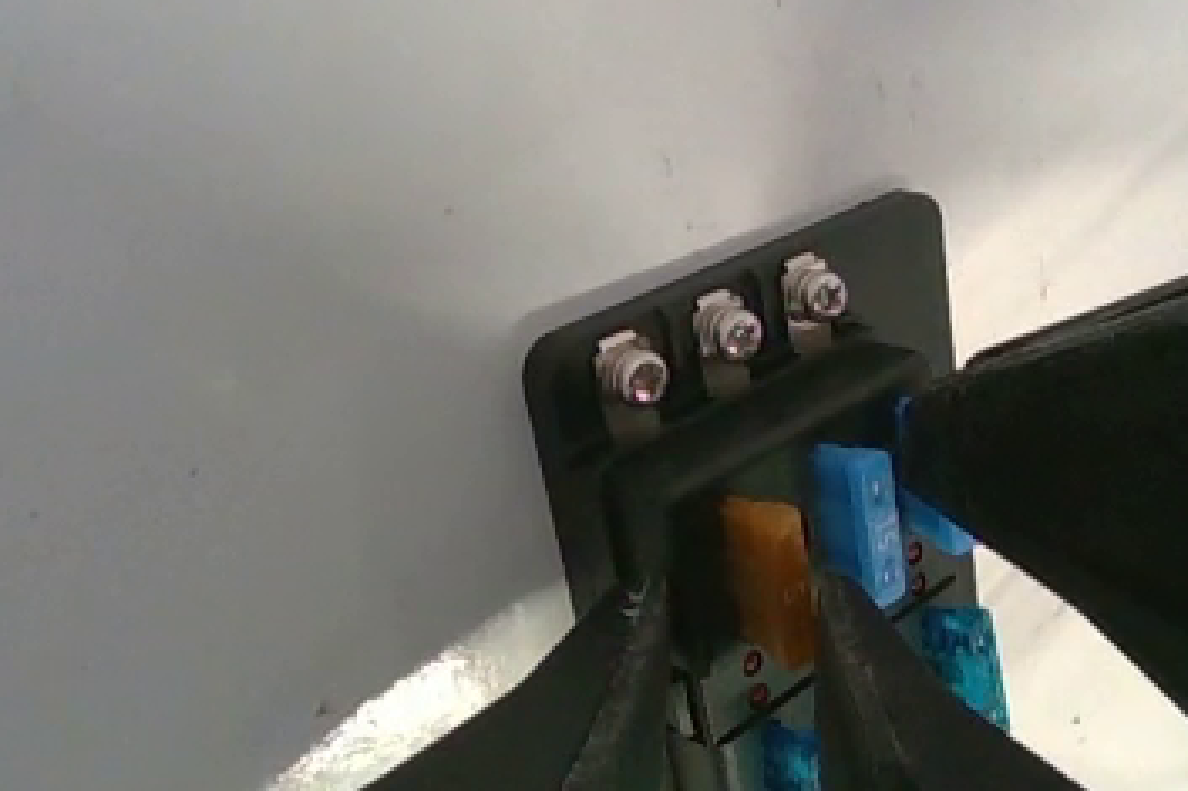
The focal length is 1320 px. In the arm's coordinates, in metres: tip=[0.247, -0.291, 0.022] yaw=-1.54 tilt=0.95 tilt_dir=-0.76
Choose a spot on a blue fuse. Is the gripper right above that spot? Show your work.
Blue fuse: pixel (856, 479)
Going straight down, the gripper lands at: (684, 591)
Error right in the picture ≈ 0.021 m
Error up in the picture ≈ 0.010 m
Picture right, in the arm's axes = (cos(yaw), sin(yaw)) = (cos(-1.54), sin(-1.54)) = (0.031, -1.000)
Picture up, in the arm's axes = (-sin(yaw), cos(yaw)) = (1.000, 0.031)
Move = error right × picture right + error up × picture up = 0.021 × (0.031, -1.000) + 0.010 × (1.000, 0.031) = (0.011, -0.021) m
New position = tip + move = (0.247, -0.291) + (0.011, -0.021) = (0.258, -0.312) m
Distance to move = √(0.011² + (-0.021)²) = 0.024 m
Lined up (within 0.02 m)? 0.024 ≥ 0.02, so no
